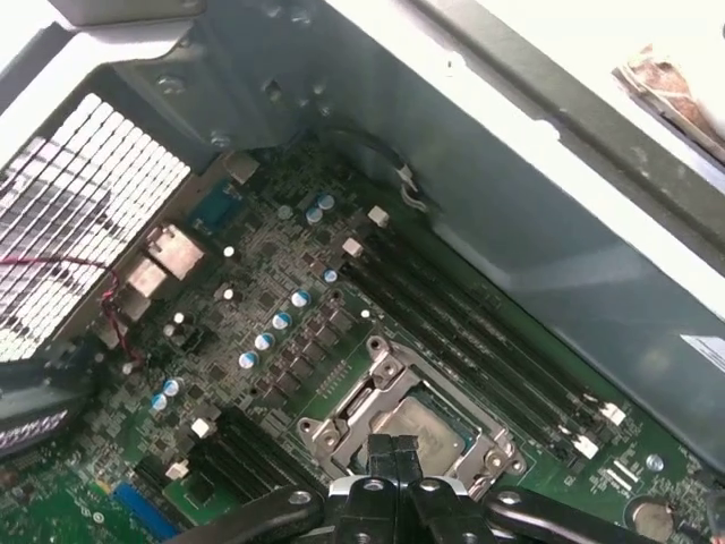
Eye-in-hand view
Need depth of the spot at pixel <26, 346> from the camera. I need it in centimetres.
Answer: 19.3
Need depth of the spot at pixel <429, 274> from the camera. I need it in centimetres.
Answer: 23.4
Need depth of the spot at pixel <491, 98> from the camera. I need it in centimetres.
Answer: 8.8
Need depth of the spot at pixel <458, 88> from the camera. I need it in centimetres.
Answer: 8.8
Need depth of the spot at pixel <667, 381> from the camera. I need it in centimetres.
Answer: 17.2
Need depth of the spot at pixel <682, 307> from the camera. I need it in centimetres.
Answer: 11.6
